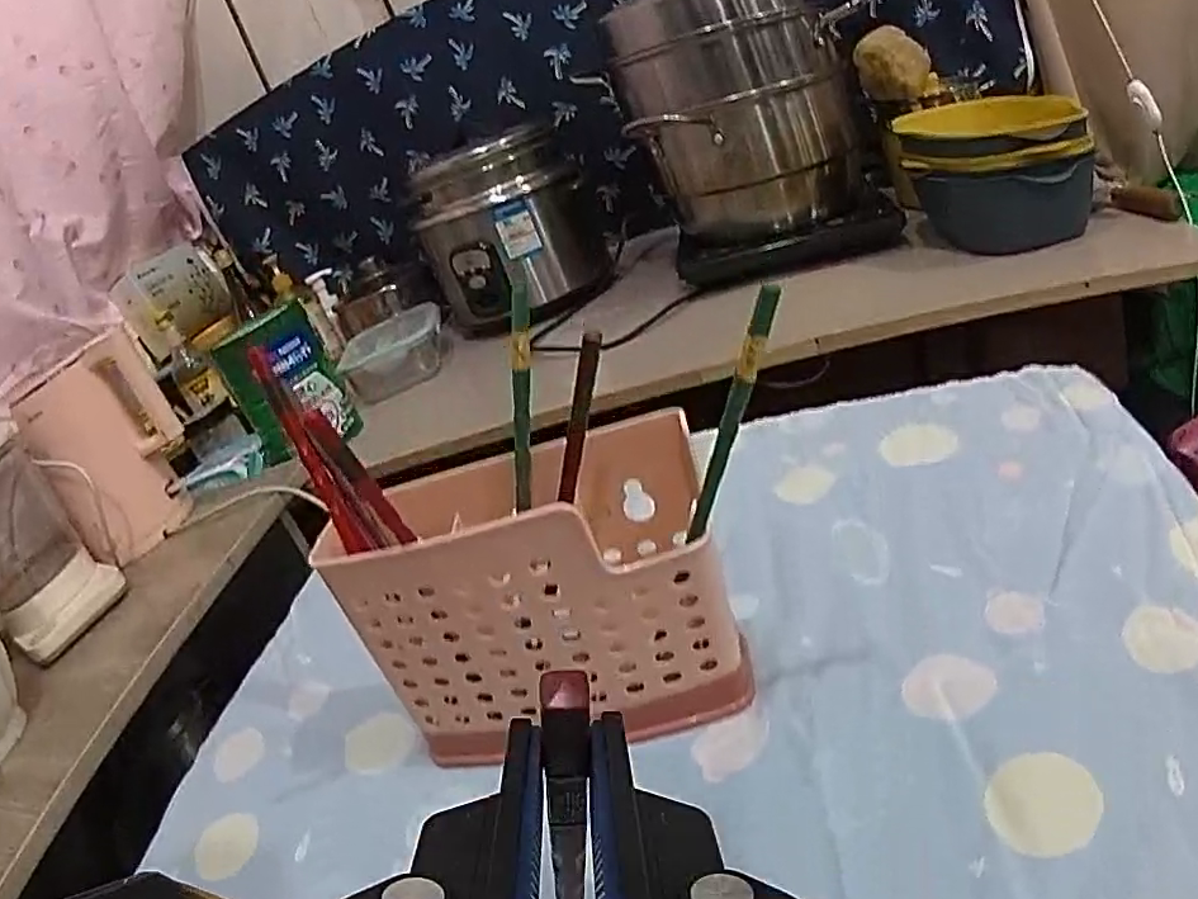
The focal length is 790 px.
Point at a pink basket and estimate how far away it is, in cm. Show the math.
Pixel: (497, 597)
Edge pixels: (370, 651), (717, 557)
Size in the image = √((717 - 370)² + (651 - 557)²) = 360 px
True size ≈ 17.8 cm
Depth = focal length · true size / size in the image = 790 · 17.8 / 360 = 39.1 cm
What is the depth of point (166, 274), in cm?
119.5
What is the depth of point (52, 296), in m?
0.952
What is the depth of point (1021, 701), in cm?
32.0
